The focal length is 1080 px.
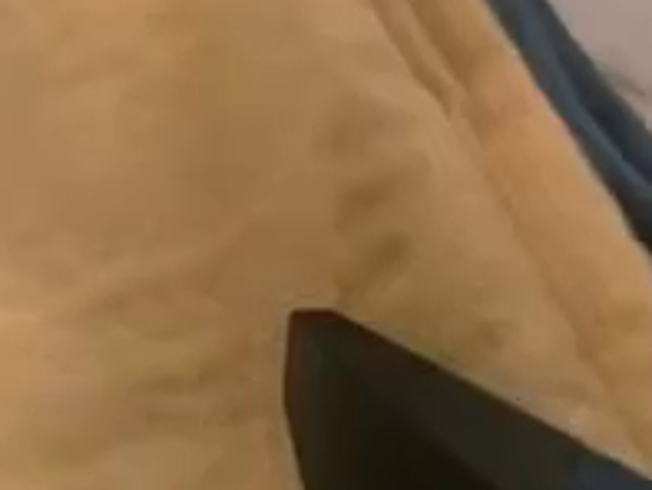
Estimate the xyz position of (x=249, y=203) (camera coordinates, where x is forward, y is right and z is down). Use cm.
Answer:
(17.4, -1.3, -0.7)

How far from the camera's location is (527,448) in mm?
79

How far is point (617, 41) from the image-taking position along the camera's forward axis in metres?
0.197

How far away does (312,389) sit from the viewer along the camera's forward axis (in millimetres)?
105

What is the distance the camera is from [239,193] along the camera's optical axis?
0.174 m

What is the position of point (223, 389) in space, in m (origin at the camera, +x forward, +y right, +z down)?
(0.171, -0.017, 0.022)

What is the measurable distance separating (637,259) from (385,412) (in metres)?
0.088

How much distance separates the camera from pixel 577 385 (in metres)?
0.159

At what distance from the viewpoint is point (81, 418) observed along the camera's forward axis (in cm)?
17.3

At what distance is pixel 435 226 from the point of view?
0.541ft

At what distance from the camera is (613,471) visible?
3.03 inches

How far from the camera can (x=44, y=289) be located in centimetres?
18.0

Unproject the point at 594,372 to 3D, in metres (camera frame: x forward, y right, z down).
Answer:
(0.161, 0.034, 0.017)
